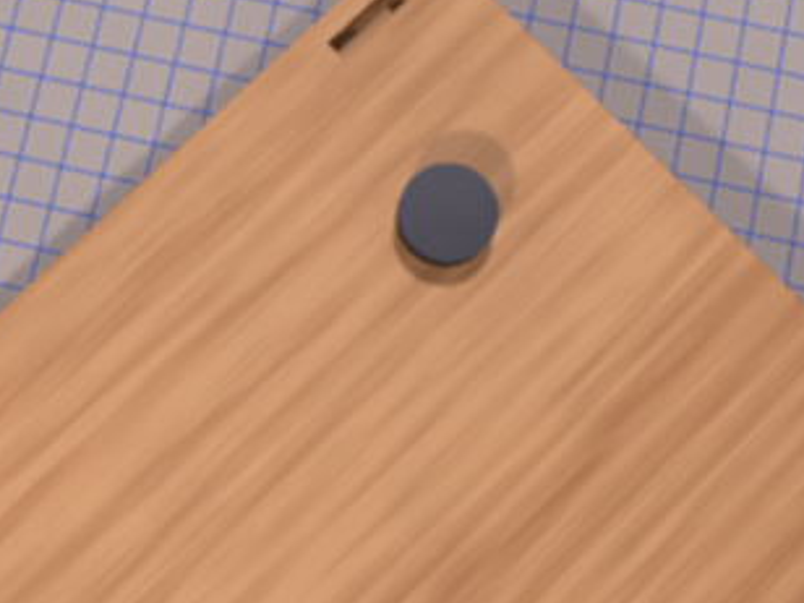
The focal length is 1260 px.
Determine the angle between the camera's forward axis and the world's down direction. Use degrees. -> Approx. 8 deg.
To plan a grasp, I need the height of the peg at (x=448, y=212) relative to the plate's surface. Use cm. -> Approx. 1 cm.
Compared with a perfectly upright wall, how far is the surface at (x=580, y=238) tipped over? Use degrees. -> Approx. 90 deg.
